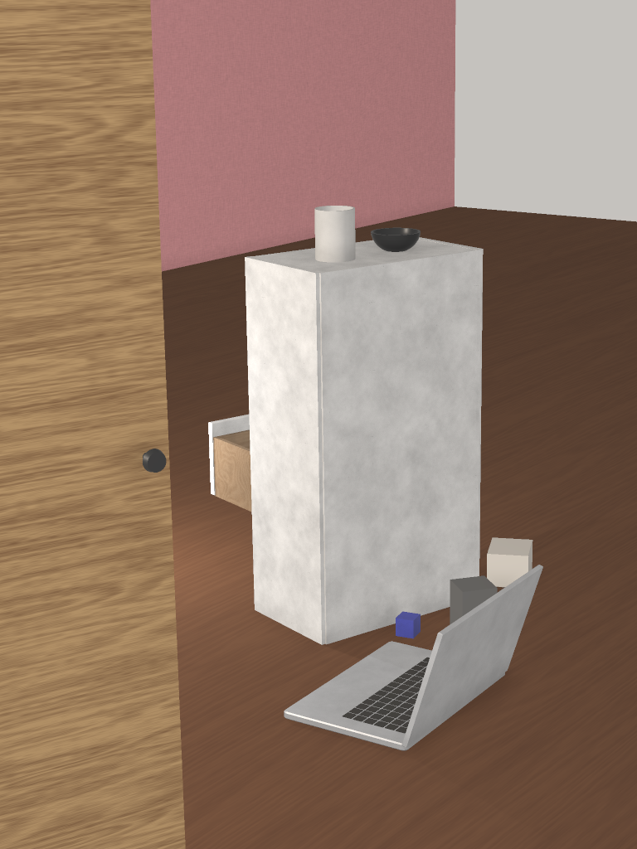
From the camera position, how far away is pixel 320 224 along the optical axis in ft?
9.025

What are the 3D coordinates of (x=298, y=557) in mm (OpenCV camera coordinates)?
(-35, 230, 2846)

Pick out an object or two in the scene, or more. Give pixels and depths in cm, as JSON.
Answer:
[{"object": "mug", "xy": [334, 234], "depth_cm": 274.5}, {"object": "bowl", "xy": [396, 238], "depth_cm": 282.0}]

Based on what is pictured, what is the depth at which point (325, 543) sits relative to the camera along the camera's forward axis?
278.6cm

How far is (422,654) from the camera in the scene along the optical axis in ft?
9.042

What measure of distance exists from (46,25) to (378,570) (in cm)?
138.4

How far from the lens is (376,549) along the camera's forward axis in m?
2.858

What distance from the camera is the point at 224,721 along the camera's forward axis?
2.548 meters

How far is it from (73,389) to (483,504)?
6.071 ft

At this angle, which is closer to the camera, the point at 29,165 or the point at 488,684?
the point at 29,165

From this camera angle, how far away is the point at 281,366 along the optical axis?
2786mm

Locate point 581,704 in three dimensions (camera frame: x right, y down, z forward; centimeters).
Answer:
(41.4, 44.0, 258.8)

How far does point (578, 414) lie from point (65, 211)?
8.722ft

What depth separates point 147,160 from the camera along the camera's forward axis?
1.817m

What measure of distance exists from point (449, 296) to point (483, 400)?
1.605m

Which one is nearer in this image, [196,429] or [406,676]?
[406,676]

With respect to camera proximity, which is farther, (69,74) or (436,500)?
(436,500)

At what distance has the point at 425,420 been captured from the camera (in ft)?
9.393
